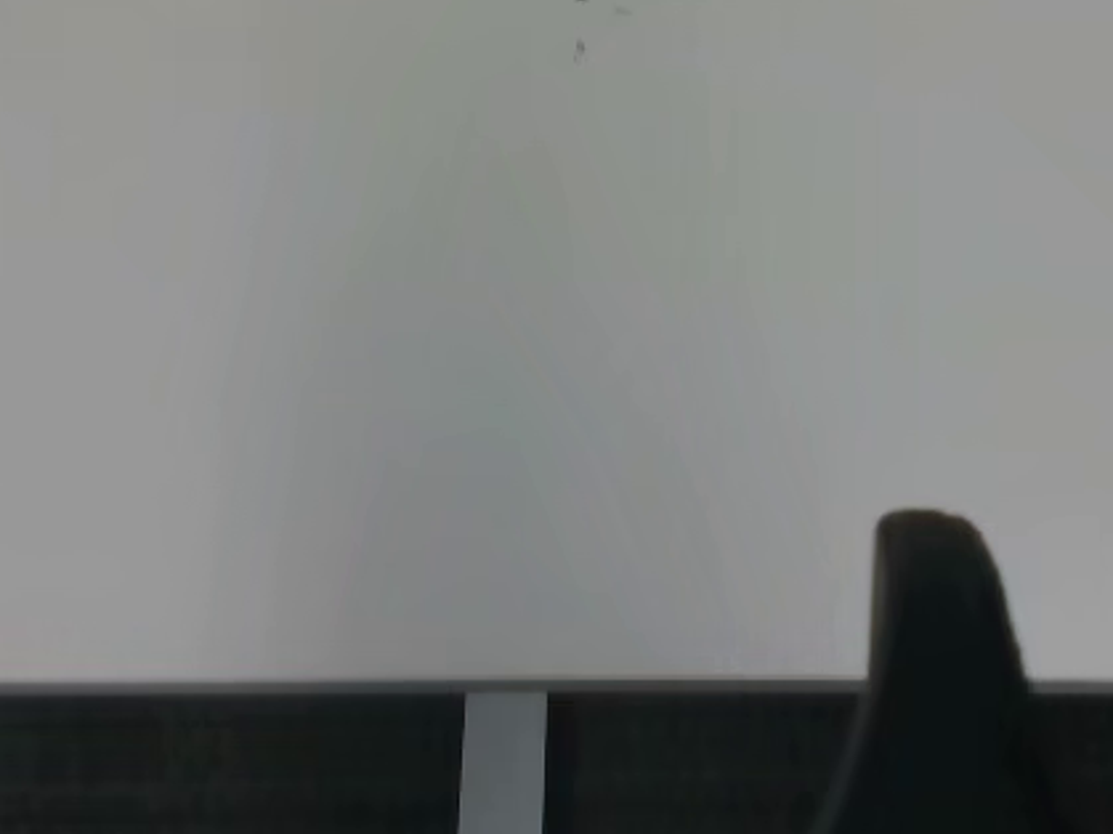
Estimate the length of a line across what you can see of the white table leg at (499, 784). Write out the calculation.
Actual span ≈ 6.2 cm
Opposite edges: (459, 783), (542, 786)
Span in pixels = √((542 - 459)² + (786 - 783)²) = 83 px
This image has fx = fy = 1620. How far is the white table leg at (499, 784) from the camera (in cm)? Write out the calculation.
Depth = focal length · actual span / span in pixels = 1620 · 6.2 / 83 = 121.0 cm
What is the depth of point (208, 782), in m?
1.26
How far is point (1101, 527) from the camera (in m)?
0.51
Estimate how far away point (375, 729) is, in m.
1.27
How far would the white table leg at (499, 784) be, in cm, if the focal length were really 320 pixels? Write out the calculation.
Depth = focal length · actual span / span in pixels = 320 · 6.2 / 83 = 23.9 cm
